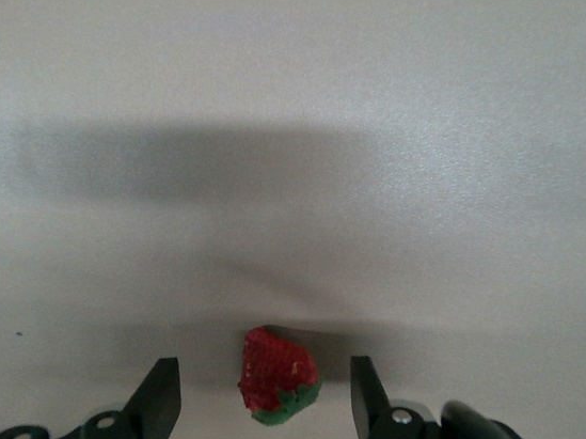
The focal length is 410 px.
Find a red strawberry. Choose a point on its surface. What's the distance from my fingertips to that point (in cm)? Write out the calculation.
Where the fingertips would meet: at (262, 371), depth ≈ 16.4 cm
Red strawberry: at (279, 385), depth ≈ 15.5 cm
Forward = object depth - fingertip depth = 15.5 - 16.4 = -0.9 cm
Right of the fingertips ≈ 0.7 cm
Down from the fingertips ≈ 0.2 cm
Distance = √(forward² + right² + down²) = √((-0.9)² + 0.7² + 0.2²) = 1.2 cm
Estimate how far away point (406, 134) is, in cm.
16.3
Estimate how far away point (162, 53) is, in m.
0.164
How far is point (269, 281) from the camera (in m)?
0.175
